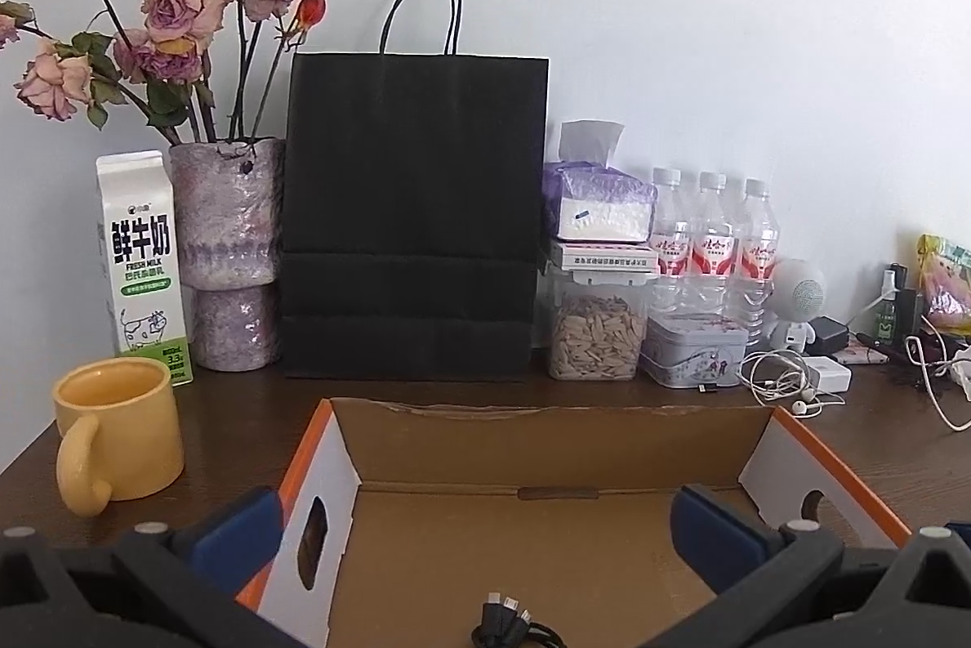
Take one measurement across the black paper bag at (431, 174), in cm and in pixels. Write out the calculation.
Physical span: about 24.7 cm
Endpoints: (285, 168), (540, 179)
Span in pixels = sqrt((540 - 285)^2 + (179 - 168)^2) = 255 px
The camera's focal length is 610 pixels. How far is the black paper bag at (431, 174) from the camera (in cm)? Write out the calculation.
Depth = focal length * physical span / span in pixels = 610 * 24.7 / 255 = 59.1 cm
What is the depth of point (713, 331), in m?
0.629
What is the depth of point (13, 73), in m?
0.567
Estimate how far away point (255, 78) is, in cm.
59.5
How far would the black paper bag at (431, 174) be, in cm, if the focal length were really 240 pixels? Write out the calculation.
Depth = focal length * physical span / span in pixels = 240 * 24.7 / 255 = 23.2 cm
